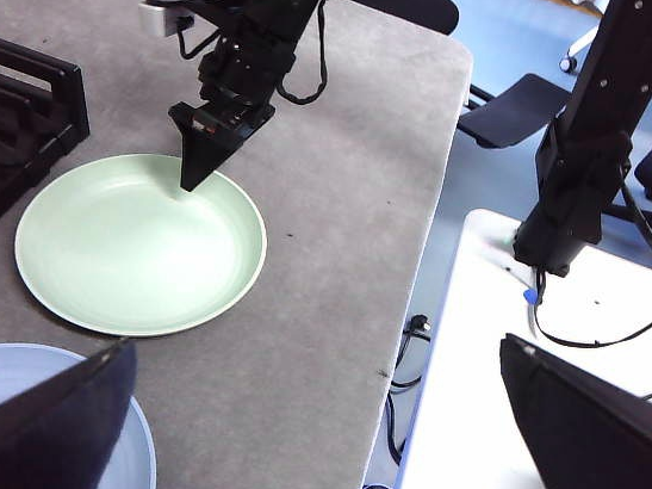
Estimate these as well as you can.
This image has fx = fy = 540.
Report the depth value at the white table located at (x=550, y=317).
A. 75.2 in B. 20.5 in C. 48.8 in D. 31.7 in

B.

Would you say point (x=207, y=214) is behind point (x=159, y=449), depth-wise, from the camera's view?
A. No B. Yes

B.

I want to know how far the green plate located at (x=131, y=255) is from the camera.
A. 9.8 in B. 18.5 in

B.

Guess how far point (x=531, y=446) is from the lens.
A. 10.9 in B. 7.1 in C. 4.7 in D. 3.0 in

C.

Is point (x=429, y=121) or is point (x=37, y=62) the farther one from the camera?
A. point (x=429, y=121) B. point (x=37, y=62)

A.

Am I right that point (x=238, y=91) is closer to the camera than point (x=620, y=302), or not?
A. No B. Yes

B.

